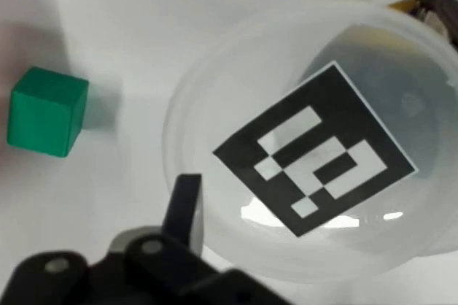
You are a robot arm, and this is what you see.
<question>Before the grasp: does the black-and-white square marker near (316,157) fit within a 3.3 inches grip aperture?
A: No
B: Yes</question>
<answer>B</answer>
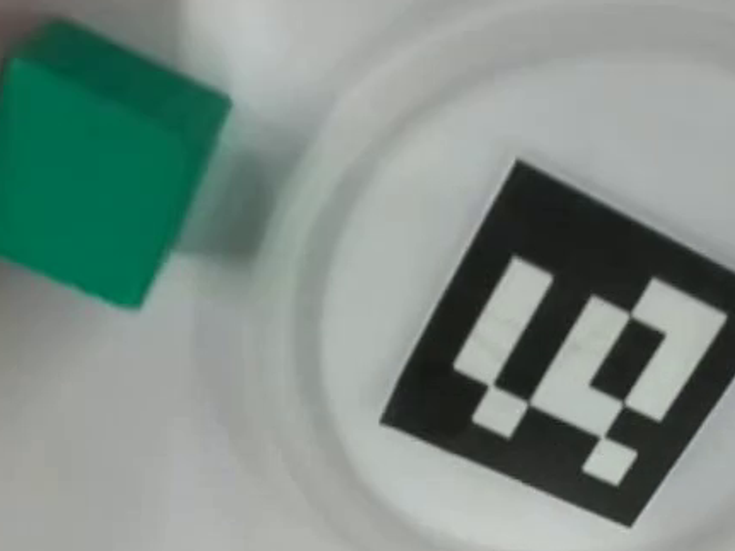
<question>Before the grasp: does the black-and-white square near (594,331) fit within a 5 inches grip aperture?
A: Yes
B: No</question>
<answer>A</answer>
